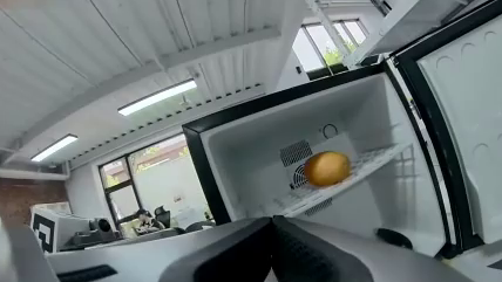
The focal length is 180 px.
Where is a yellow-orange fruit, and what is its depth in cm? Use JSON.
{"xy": [327, 170], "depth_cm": 28.4}
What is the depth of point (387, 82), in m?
0.327
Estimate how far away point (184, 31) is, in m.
1.789
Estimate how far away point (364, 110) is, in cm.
41.1
